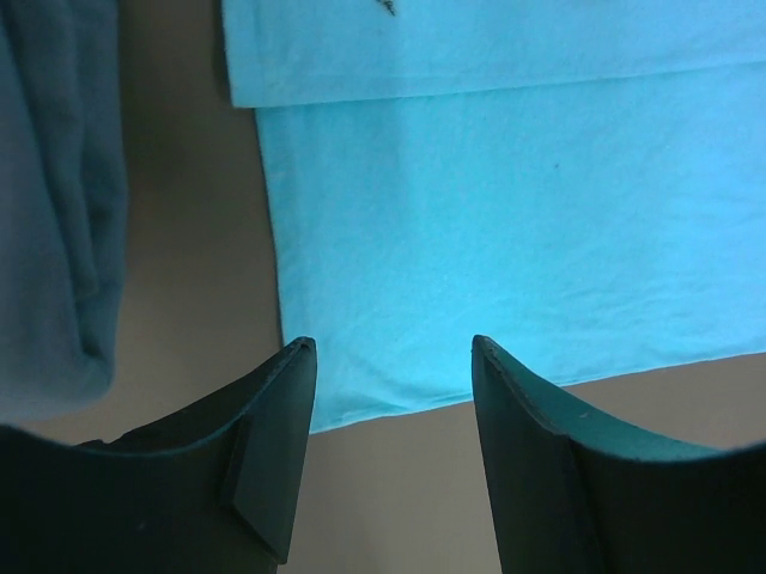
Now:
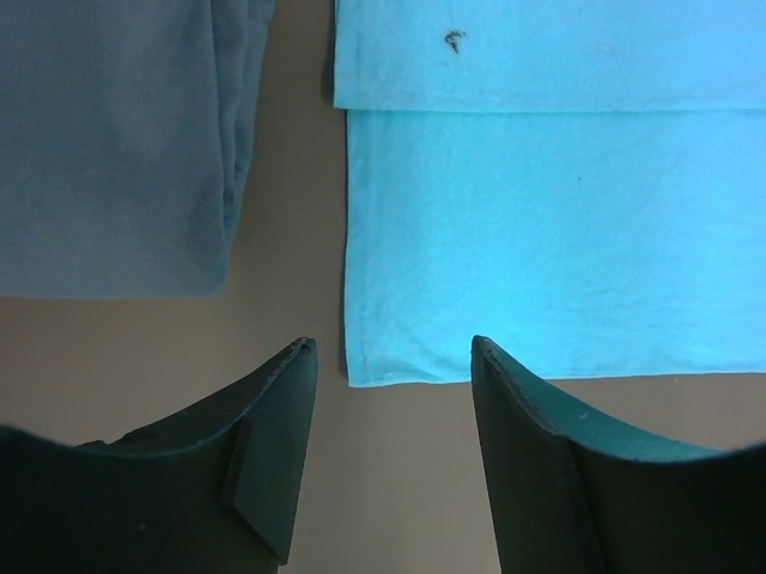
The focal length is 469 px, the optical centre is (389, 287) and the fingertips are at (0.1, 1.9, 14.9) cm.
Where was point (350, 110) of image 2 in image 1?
[257, 108]
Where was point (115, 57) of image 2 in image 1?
out of view
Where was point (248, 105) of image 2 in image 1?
[105, 124]
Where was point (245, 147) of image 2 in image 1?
[113, 181]
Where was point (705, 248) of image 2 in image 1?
[699, 231]
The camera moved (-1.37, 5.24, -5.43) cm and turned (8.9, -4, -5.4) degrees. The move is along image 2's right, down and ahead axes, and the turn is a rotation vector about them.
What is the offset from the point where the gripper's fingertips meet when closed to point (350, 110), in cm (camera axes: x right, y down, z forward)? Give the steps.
In image 1: (257, 108)
Lens distortion: small
With the camera's turn undone = (257, 108) rotated by (-8.9, 4, 5.4) degrees = (310, 180)
Disparity in y = 180 - 110 = 70 px
Pixels from centre = 180 - 287 = -107 px
Depth = (focal length * move down - pixels from centre * move ahead) / disparity = (469 * 5.24 - (-107) * (-5.43)) / 70 = (2457.56 - 581.01) / 70 = 1876.55 / 70 = 26.8 cm
Right of the camera = (x - centre x) * depth / focal length = (350 - 389) * 26.8 / 469 = -2.2 cm
Down from the camera = (y - centre y) * depth / focal length = (110 - 287) * 26.8 / 469 = -10.1 cm
Offset = (right, down, depth) - fingertips = (-2.2, -10.1, 26.8) - (0.1, 1.9, 14.9) = (-2.3, -12.0, 11.9) cm
Is that point where the fingertips would close? no
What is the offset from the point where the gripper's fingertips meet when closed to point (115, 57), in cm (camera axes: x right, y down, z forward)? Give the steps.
In image 1: out of view, so can't triangulate
Depth: about 17.8 cm
Right of the camera: about -10.5 cm
Down from the camera: about -8.9 cm
Offset = (right, down, depth) - fingertips = (-10.5, -8.9, 17.8) - (0.1, 1.9, 14.9) = (-10.6, -10.8, 2.9) cm
Is that point where the fingertips would close? no
